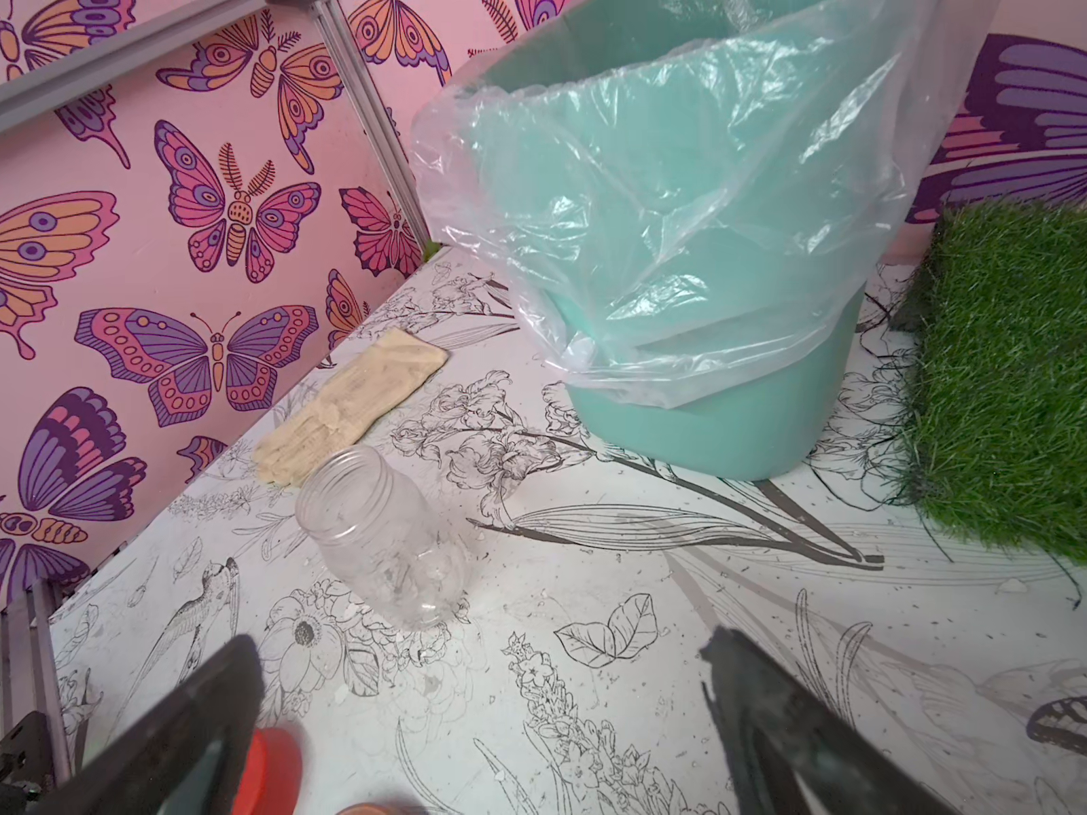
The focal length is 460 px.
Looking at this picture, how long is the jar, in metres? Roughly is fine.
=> It's about 0.13 m long.
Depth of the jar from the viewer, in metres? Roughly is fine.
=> It's roughly 0.29 m from the lens.
